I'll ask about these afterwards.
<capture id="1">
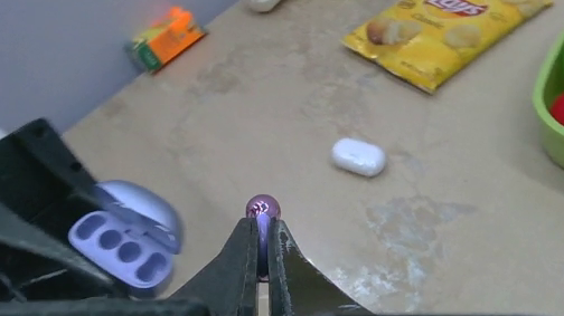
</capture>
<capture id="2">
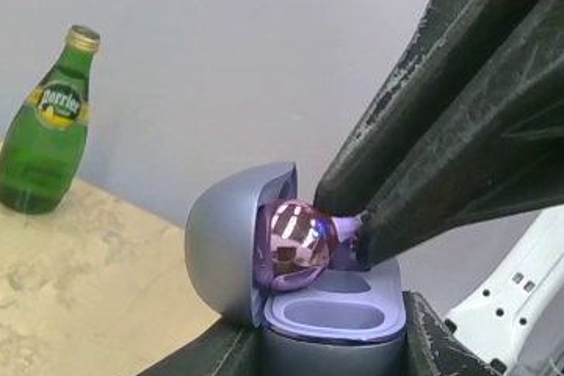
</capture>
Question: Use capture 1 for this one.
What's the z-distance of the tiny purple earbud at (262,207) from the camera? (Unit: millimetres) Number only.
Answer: 149

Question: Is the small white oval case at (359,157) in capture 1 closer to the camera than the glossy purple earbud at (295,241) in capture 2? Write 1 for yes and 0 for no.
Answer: 0

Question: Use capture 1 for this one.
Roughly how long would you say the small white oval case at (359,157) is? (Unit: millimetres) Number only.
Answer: 67

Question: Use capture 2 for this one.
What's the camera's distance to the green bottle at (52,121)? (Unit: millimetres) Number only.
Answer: 556

